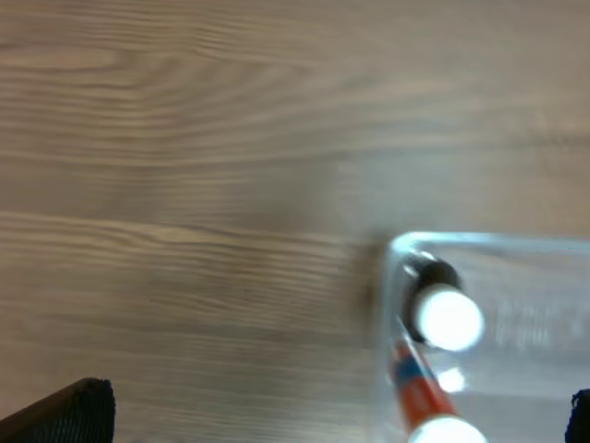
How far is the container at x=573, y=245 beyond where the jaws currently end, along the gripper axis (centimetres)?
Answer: 24.6 centimetres
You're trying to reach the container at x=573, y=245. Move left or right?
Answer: right
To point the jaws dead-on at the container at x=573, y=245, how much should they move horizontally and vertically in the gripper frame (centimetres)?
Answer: 17.4 centimetres right / 8.9 centimetres down
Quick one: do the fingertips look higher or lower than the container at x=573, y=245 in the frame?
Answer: lower
